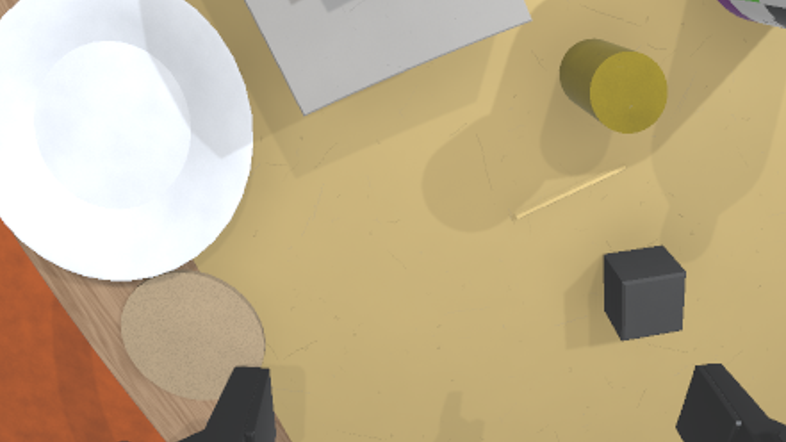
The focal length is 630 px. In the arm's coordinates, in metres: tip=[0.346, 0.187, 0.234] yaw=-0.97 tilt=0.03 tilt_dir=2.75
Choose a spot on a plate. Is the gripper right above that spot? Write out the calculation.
Plate: pixel (109, 125)
Going straight down, the gripper lands at: (434, 153)
Offset right in the image ≈ -0.168 m
Offset up in the image ≈ 0.020 m
Image right, in the arm's axes = (cos(yaw), sin(yaw)) = (cos(-0.97), sin(-0.97)) = (0.565, -0.825)
Image up, in the arm's axes = (-sin(yaw), cos(yaw)) = (0.825, 0.565)
Move = offset right × image right + offset up × image up = -0.168 × (0.565, -0.825) + 0.020 × (0.825, 0.565) = (-0.078, 0.150) m
Target = tip + move = (0.346, 0.187) + (-0.078, 0.150) = (0.268, 0.337) m
Length of the move = √((-0.078)² + 0.150²) = 0.169 m
Lined up (within 0.02 m)? 0.169 ≥ 0.02, so no
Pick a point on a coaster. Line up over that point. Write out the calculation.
Coaster: pixel (191, 332)
Going straight down, the gripper lands at: (434, 153)
Offset right in the image ≈ -0.138 m
Offset up in the image ≈ -0.106 m
Image right, in the arm's axes = (cos(yaw), sin(yaw)) = (cos(-0.97), sin(-0.97)) = (0.565, -0.825)
Image up, in the arm's axes = (-sin(yaw), cos(yaw)) = (0.825, 0.565)
Move = offset right × image right + offset up × image up = -0.138 × (0.565, -0.825) + (-0.106) × (0.825, 0.565) = (-0.165, 0.054) m
Target = tip + move = (0.346, 0.187) + (-0.165, 0.054) = (0.181, 0.241) m
Length of the move = √((-0.165)² + 0.054²) = 0.174 m
Lined up to begin with (within 0.02 m)? 0.174 ≥ 0.02, so no
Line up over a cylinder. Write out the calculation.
Cylinder: pixel (614, 84)
Going straight down, the gripper lands at: (434, 153)
Offset right in the image ≈ 0.071 m
Offset up in the image ≈ 0.048 m
Image right, in the arm's axes = (cos(yaw), sin(yaw)) = (cos(-0.97), sin(-0.97)) = (0.565, -0.825)
Image up, in the arm's axes = (-sin(yaw), cos(yaw)) = (0.825, 0.565)
Move = offset right × image right + offset up × image up = 0.071 × (0.565, -0.825) + 0.048 × (0.825, 0.565) = (0.080, -0.031) m
Target = tip + move = (0.346, 0.187) + (0.080, -0.031) = (0.426, 0.156) m
Length of the move = √(0.080² + (-0.031)²) = 0.086 m
Lined up to begin with (within 0.02 m)? 0.086 ≥ 0.02, so no
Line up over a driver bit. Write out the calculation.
Driver bit: pixel (571, 191)
Going straight down, the gripper lands at: (434, 153)
Offset right in the image ≈ 0.072 m
Offset up in the image ≈ -0.017 m
Image right, in the arm's axes = (cos(yaw), sin(yaw)) = (cos(-0.97), sin(-0.97)) = (0.565, -0.825)
Image up, in the arm's axes = (-sin(yaw), cos(yaw)) = (0.825, 0.565)
Move = offset right × image right + offset up × image up = 0.072 × (0.565, -0.825) + (-0.017) × (0.825, 0.565) = (0.027, -0.069) m
Target = tip + move = (0.346, 0.187) + (0.027, -0.069) = (0.373, 0.118) m
Length of the move = √(0.027² + (-0.069)²) = 0.074 m
Lined up to begin with (within 0.02 m)? 0.074 ≥ 0.02, so no
